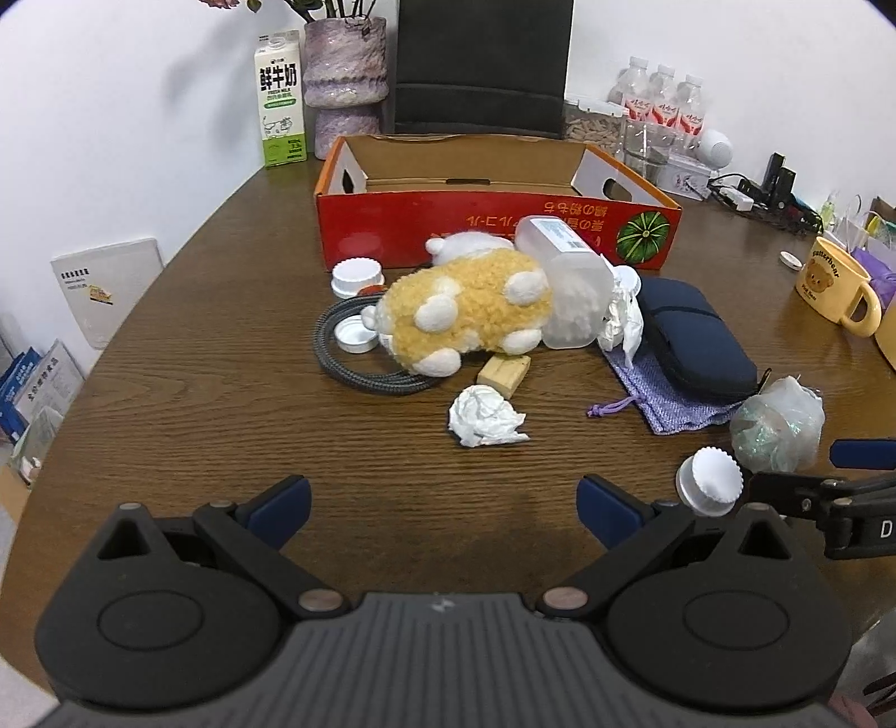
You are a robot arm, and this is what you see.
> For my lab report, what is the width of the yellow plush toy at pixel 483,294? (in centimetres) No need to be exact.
9 centimetres
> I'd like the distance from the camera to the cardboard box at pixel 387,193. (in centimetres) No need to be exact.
30 centimetres or so.
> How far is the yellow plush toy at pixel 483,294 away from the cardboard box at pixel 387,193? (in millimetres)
I'd say 135 millimetres.
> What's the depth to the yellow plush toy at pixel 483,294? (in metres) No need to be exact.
Estimated at 0.22 metres.
